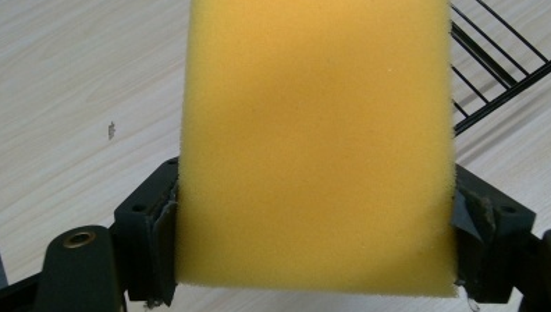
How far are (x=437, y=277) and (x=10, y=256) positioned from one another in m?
0.290

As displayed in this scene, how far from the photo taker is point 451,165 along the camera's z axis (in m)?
0.075

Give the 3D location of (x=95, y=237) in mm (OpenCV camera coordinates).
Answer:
(-39, 18, 66)

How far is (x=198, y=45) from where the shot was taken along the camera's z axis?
0.080 meters

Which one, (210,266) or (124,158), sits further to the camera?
(124,158)

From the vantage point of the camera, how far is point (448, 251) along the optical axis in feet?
0.238

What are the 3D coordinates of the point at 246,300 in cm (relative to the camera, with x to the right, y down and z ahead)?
(-1.9, 9.7, 20.3)

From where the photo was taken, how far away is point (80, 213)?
23.4 cm

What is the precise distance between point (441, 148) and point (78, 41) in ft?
1.077

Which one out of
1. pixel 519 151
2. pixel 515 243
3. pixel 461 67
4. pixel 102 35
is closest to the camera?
pixel 515 243

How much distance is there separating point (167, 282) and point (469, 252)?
0.073 meters

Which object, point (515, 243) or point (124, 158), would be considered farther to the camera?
point (124, 158)

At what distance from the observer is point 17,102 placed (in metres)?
0.271

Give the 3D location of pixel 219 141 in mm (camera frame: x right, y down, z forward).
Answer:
(-14, -4, 77)

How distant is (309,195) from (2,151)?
0.301m

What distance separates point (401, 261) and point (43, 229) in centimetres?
26.5

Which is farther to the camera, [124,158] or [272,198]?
[124,158]

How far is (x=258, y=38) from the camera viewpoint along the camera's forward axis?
0.078 meters

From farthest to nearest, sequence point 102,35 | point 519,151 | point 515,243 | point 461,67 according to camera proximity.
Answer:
point 102,35 > point 461,67 > point 519,151 > point 515,243

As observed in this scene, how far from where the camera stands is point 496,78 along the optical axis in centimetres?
23.5

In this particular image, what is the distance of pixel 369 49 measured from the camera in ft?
0.248

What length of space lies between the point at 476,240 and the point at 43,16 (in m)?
0.390

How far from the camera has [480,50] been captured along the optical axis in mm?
244
